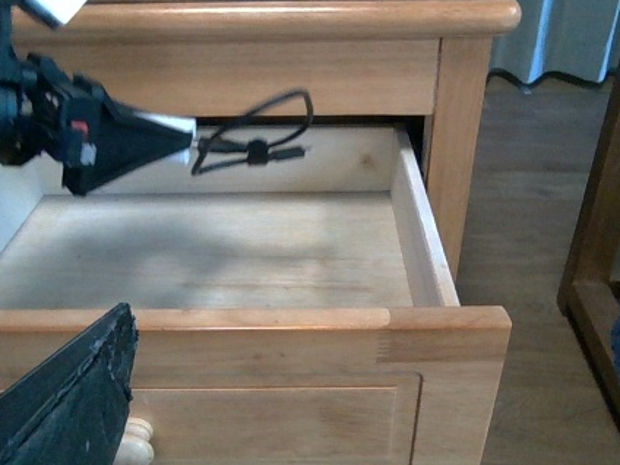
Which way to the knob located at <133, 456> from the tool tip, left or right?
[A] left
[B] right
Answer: A
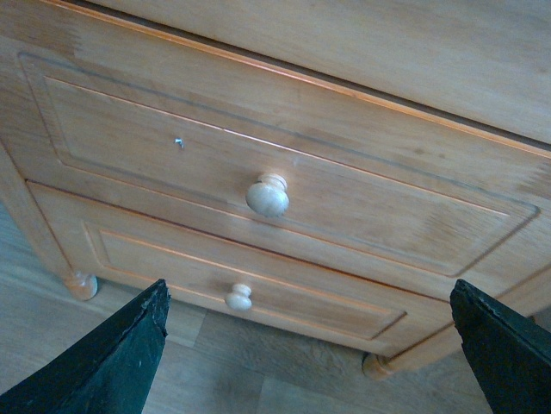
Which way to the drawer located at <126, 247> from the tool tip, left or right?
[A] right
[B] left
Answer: B
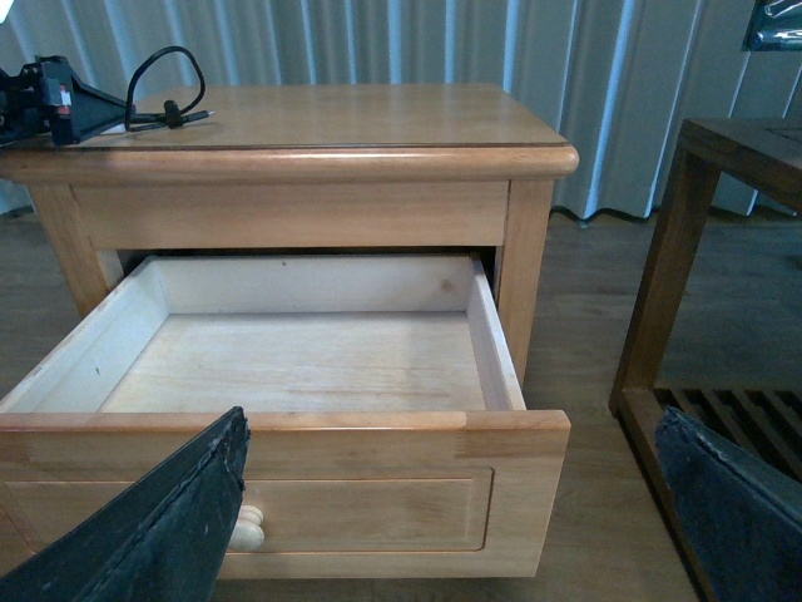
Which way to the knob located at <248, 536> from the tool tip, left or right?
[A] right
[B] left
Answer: B
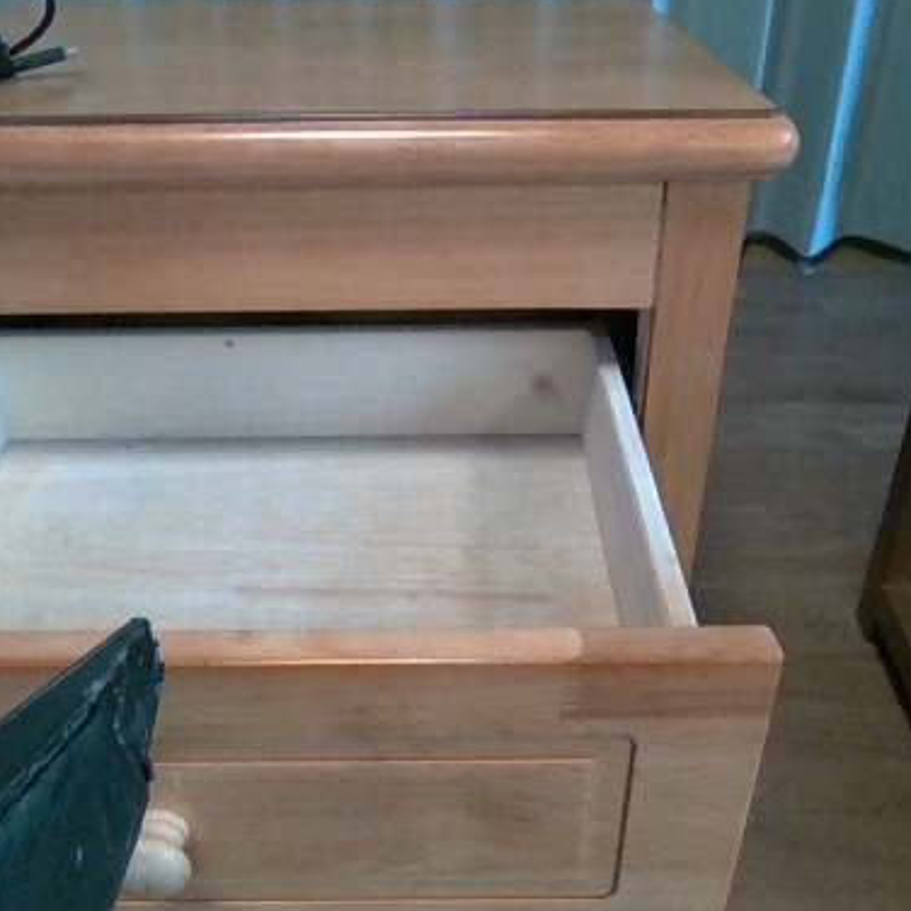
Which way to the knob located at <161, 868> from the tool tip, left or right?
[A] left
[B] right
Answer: A
